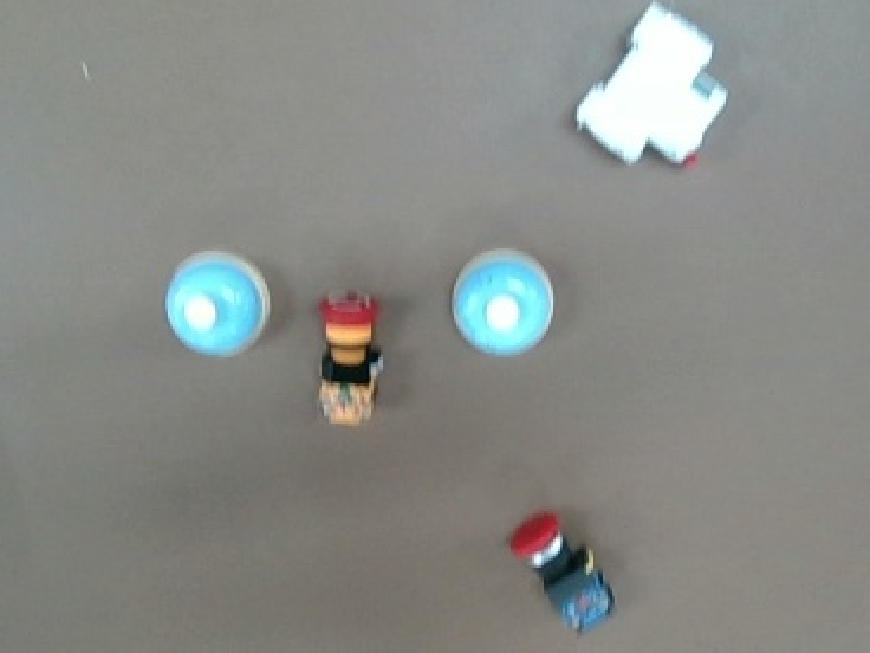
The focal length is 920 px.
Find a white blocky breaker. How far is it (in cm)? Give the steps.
Position in the image: (658, 102)
Endpoints: (619, 154), (703, 35)
Apparent span = √((703 − 619)² + (154 − 35)²) = 146 px
Physical span ≈ 8.0 cm
Distance from the camera = focal length × physical span / apparent span = 920 × 8.0 / 146 = 50.4 cm
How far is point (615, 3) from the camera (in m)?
0.543
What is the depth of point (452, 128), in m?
0.566
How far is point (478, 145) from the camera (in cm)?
56.7
